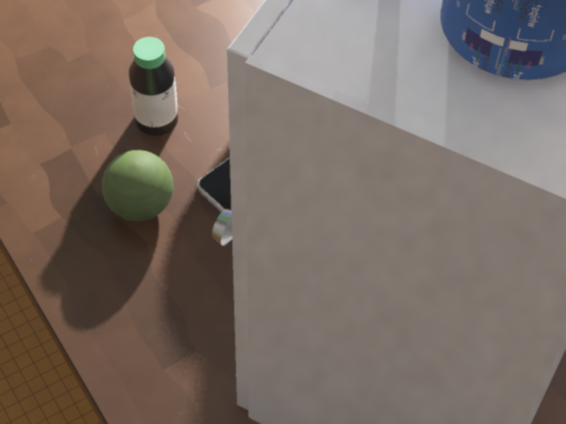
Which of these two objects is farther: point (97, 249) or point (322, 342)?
point (97, 249)

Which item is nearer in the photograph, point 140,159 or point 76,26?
point 140,159

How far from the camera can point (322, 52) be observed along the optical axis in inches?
26.19

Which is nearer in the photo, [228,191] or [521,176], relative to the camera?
[521,176]

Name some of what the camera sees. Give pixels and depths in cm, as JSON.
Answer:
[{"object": "bottle", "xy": [153, 88], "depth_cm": 116.7}]

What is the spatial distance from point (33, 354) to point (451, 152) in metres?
1.440

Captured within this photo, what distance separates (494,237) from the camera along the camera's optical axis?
0.666m

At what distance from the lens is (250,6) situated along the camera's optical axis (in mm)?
1337

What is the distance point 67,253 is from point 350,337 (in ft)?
1.317

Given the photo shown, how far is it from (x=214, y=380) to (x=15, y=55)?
45.6 centimetres

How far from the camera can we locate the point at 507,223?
25.62 inches

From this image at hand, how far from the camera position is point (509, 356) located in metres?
0.754

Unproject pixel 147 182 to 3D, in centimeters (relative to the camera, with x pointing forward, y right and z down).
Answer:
(111.7, -12.9, -2.8)

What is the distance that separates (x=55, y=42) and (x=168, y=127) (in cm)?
18.2

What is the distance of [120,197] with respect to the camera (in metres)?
1.119

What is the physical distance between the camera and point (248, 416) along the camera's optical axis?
1.048 metres

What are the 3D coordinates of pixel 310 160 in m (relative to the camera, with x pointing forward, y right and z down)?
(0.699, 0.017, -0.031)

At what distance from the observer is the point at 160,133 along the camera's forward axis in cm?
122.7
